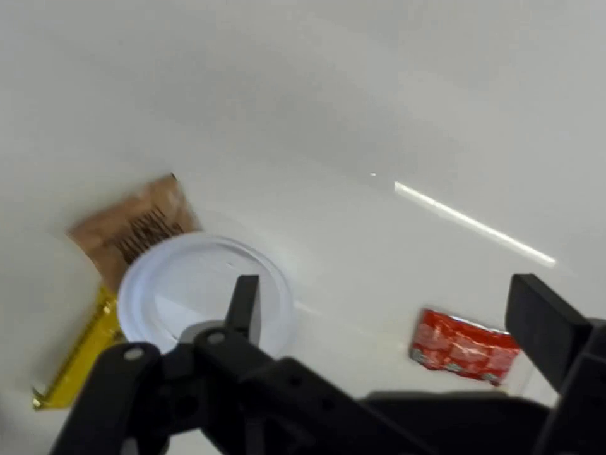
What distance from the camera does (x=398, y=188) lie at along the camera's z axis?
251 mm

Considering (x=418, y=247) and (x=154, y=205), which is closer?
(x=154, y=205)

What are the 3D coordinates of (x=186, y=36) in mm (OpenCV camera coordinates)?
(-57, -93, 225)

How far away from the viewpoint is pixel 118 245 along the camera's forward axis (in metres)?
0.244

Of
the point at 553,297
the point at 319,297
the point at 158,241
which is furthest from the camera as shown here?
the point at 319,297

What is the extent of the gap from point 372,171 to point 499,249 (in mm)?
87

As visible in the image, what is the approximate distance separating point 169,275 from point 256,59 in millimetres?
123

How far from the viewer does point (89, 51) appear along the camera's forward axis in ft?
0.742

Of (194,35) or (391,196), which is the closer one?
(194,35)

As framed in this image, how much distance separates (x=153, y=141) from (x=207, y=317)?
0.335 feet

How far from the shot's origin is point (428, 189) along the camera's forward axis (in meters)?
0.252

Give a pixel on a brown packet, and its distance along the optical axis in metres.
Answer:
(142, 222), 0.241 metres

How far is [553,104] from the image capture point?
0.240m

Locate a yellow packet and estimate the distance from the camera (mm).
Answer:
(83, 354), 256 mm

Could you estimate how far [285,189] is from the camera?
25.0 cm

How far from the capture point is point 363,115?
0.784 ft

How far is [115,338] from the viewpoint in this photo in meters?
0.261

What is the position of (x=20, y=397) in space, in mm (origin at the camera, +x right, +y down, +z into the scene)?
(-176, 106, 287)

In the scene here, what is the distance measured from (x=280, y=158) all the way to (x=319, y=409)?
176 mm
